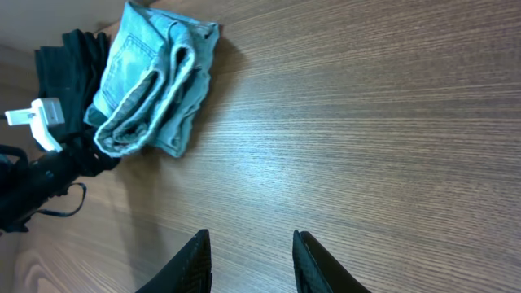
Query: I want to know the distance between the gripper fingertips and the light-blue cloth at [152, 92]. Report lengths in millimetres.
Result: 299 millimetres
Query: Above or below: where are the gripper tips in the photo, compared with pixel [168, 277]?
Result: above
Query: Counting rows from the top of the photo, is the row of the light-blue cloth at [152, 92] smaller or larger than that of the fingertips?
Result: smaller
